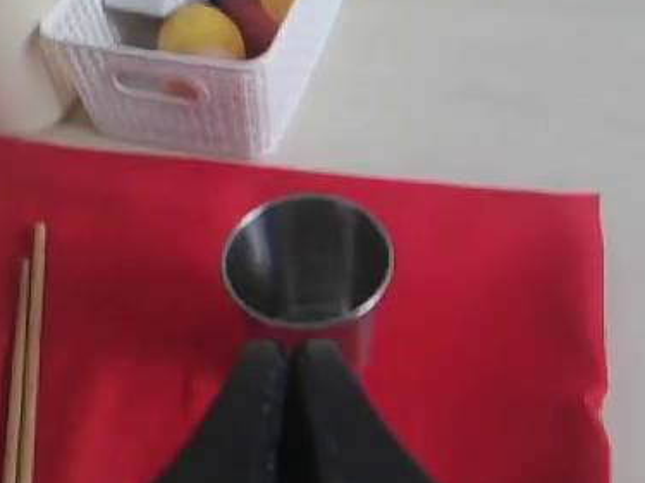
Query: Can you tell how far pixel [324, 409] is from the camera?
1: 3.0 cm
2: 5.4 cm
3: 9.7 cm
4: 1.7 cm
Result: 3
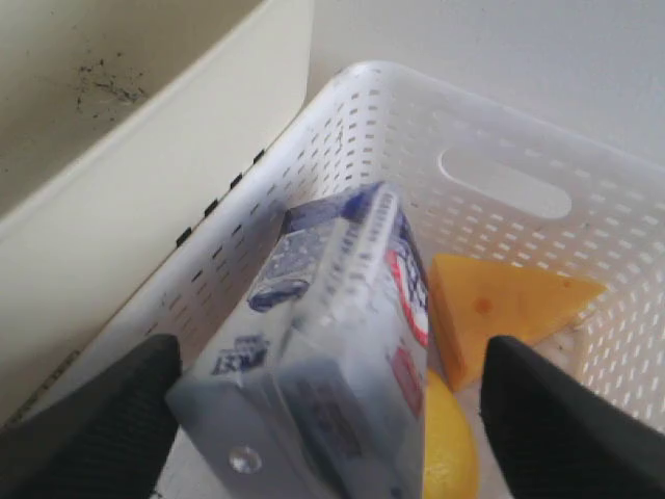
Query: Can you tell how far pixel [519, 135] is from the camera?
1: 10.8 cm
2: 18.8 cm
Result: 2
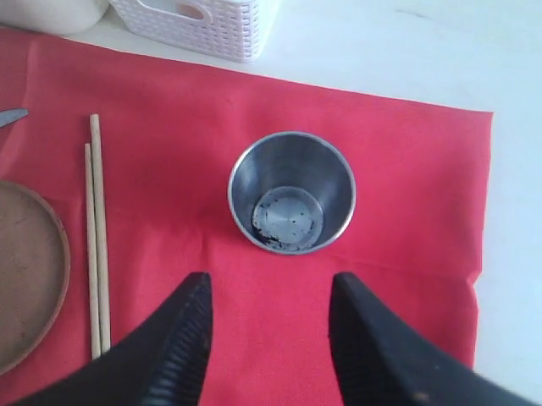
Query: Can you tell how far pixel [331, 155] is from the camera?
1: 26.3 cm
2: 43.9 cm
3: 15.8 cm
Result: 1
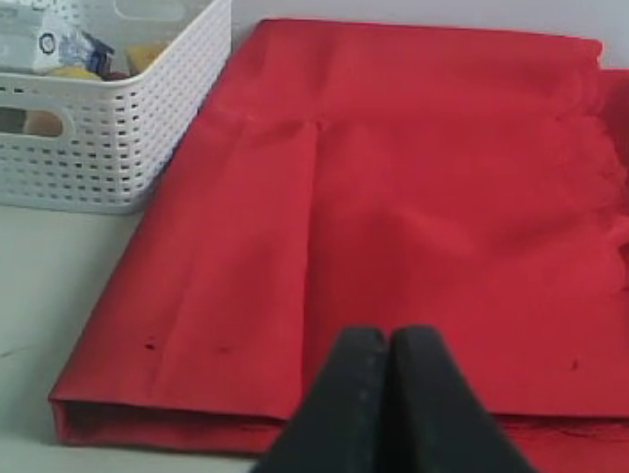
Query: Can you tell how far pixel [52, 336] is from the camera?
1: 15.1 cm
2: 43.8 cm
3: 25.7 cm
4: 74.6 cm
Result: 2
